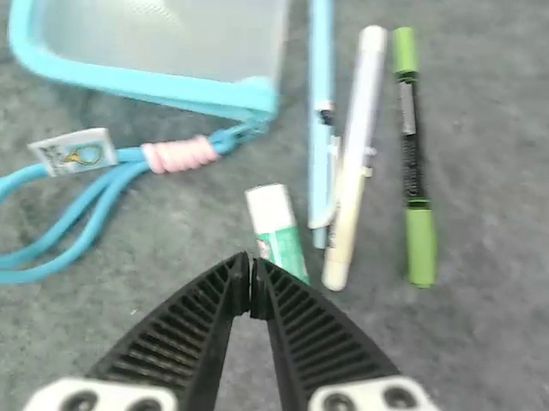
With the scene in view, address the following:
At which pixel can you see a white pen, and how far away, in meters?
(353,154), 0.203 meters

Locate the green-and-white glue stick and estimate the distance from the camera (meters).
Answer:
(279, 230), 0.188 meters

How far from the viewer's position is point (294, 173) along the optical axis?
20.5 centimetres

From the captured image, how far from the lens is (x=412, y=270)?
20.3 cm

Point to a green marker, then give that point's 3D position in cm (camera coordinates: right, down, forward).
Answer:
(410, 154), at (6.9, -2.8, 20.9)

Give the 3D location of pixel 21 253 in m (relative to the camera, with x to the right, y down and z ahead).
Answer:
(-0.124, 0.023, 0.185)

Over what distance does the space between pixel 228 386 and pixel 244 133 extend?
13.0 cm

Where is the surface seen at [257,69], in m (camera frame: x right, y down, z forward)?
(-0.013, -0.073, 0.206)

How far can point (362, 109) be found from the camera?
0.676 ft

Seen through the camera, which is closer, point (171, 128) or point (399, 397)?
point (399, 397)

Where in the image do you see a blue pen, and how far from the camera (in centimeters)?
(321, 112), 20.5 centimeters

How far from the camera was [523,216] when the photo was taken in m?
0.218

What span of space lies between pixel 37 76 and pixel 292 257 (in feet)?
0.513

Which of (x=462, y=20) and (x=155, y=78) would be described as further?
(x=462, y=20)

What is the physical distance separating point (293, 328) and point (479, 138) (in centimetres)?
17.5

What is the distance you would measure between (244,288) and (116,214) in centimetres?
10.2

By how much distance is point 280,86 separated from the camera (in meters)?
0.207

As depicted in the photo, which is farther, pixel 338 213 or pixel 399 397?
pixel 338 213

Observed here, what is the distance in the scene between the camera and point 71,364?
18.8cm

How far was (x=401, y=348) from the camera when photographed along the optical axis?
206 millimetres

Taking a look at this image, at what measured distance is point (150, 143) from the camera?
0.198 meters
